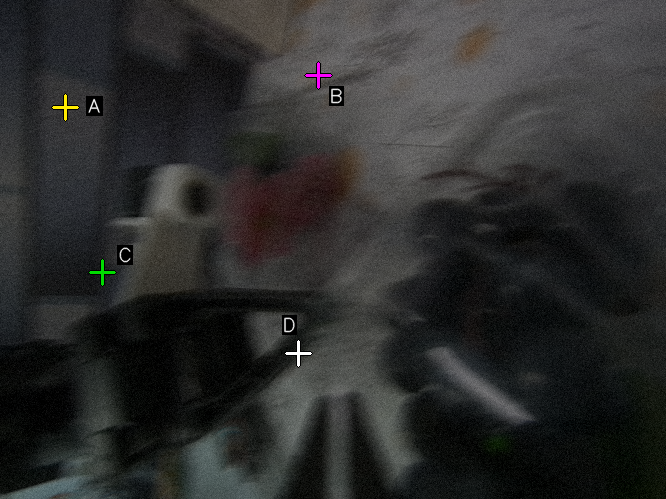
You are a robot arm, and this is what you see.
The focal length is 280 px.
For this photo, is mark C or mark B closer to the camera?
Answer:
mark B
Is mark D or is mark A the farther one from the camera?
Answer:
mark A
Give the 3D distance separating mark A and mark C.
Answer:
around 10.3in
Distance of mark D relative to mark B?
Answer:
around 10.5in
